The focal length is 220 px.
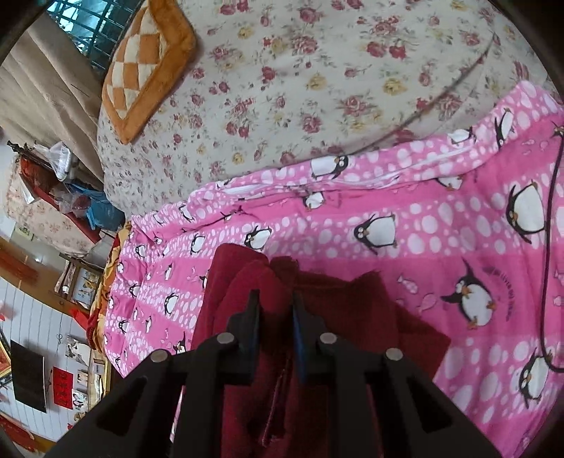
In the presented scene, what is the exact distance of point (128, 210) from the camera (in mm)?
763

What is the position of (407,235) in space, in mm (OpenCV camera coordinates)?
(135, -6, 186)

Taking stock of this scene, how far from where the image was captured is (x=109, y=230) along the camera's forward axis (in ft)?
3.42

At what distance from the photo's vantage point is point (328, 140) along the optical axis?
23.7cm

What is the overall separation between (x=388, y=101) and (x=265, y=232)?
253 mm

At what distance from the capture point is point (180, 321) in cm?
34.4

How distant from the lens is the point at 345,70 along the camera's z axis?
0.626 feet

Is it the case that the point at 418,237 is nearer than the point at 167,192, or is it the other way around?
the point at 418,237

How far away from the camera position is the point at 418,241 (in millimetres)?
174

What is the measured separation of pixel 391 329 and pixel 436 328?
0.140 feet

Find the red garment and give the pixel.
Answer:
[352, 316]

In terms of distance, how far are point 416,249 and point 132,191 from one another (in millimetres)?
845

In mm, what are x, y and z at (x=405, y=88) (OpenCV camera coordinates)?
(147, -169, 160)

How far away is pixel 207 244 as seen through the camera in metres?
0.44

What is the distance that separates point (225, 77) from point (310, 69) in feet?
0.50

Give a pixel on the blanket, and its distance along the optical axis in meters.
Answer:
[441, 229], 0.160 meters

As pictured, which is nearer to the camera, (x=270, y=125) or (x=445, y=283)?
(x=445, y=283)

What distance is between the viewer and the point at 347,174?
244mm

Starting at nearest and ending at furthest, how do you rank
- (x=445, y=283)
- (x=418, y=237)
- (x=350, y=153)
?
(x=445, y=283) → (x=418, y=237) → (x=350, y=153)
